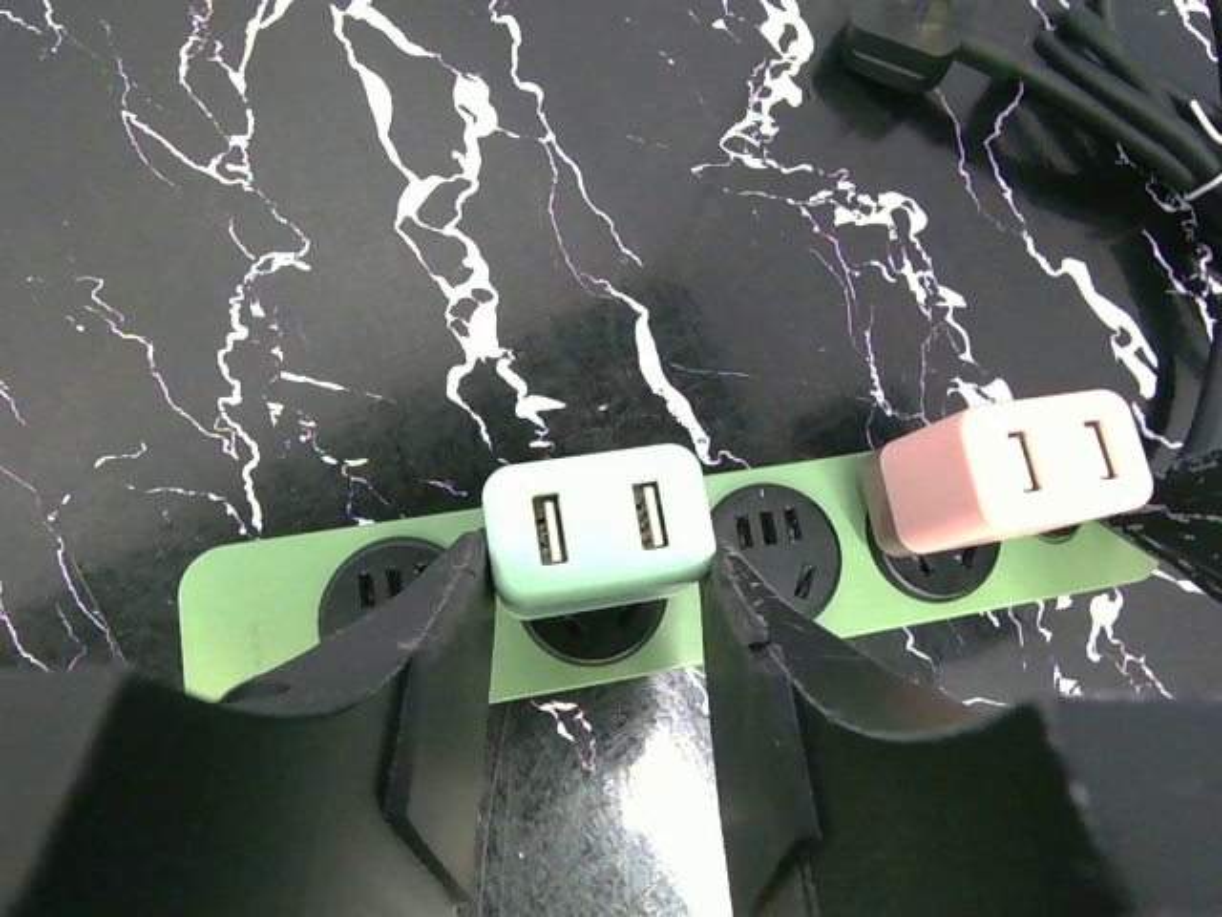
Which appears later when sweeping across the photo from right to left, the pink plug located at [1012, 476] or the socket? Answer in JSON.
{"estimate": "the socket"}

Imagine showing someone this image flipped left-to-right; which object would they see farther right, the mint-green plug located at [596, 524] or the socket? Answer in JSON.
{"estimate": "the socket"}

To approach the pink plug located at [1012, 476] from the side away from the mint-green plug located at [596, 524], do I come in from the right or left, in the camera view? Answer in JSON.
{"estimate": "right"}

